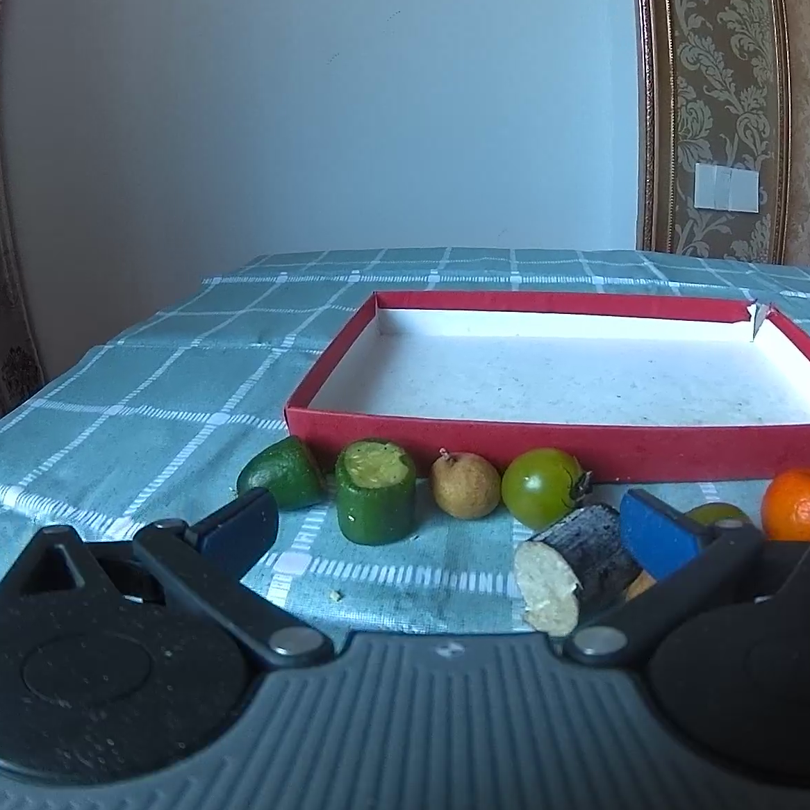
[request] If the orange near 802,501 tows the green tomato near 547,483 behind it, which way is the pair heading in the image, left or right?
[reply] right
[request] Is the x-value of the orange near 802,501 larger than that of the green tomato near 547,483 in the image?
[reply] yes
